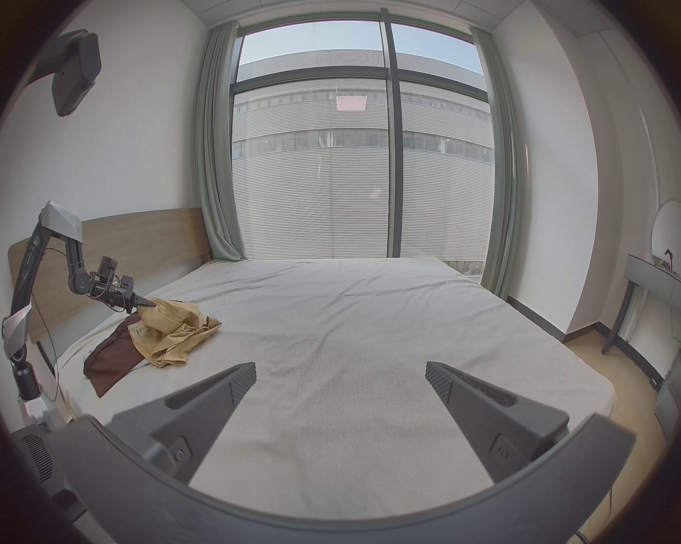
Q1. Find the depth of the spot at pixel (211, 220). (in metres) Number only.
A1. 1.278

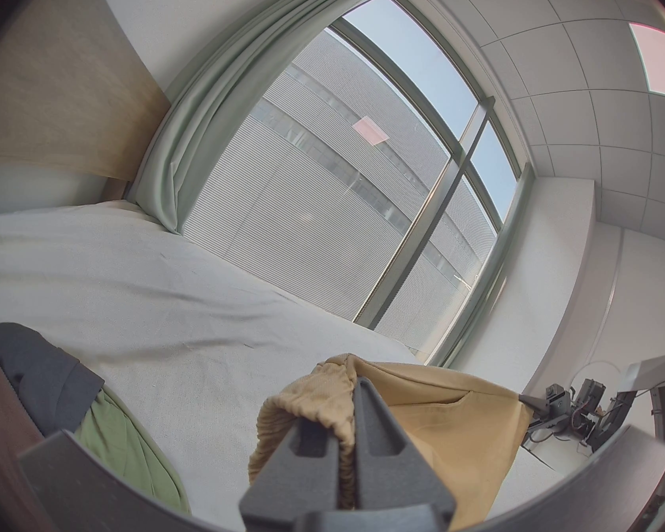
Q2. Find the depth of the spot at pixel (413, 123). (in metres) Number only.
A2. 1.297

